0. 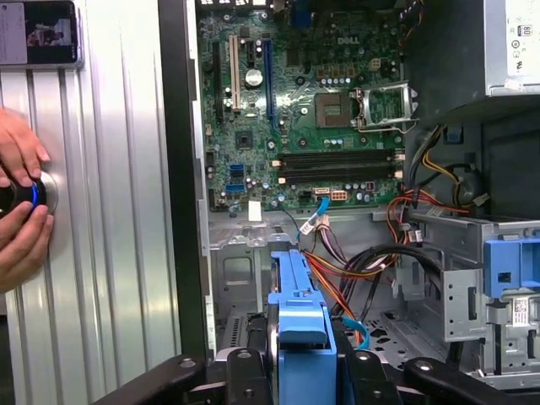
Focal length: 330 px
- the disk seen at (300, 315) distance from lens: 0.12m
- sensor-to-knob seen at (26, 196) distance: 0.38m
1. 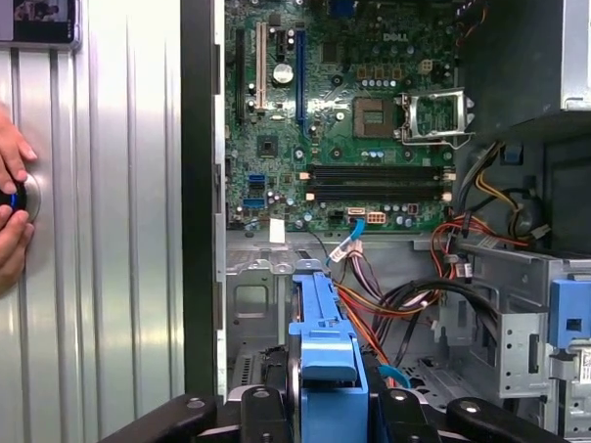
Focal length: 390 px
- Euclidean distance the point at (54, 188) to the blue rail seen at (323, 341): 0.39m
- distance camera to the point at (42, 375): 0.41m
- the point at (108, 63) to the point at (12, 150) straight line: 0.13m
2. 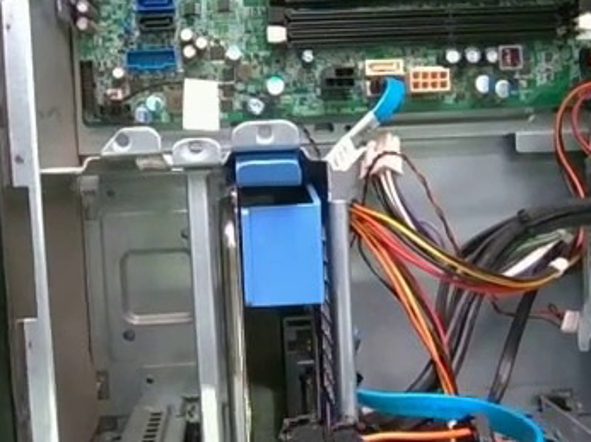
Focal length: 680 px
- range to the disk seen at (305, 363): 0.18m
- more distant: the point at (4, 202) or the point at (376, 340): the point at (376, 340)
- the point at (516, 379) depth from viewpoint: 0.35m
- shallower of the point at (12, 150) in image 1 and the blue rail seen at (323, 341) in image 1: the blue rail seen at (323, 341) in image 1
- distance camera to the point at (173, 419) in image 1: 0.10m
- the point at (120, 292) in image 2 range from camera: 0.33m
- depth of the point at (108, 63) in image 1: 0.40m
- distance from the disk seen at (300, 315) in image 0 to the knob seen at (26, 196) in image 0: 0.39m
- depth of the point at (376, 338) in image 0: 0.38m
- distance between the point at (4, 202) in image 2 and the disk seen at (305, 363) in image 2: 0.09m
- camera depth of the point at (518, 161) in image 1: 0.43m
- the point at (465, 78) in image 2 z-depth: 0.32m
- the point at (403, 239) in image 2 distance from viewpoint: 0.27m
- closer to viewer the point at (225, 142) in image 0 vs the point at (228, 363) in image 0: the point at (228, 363) in image 0
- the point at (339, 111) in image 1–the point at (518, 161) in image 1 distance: 0.21m
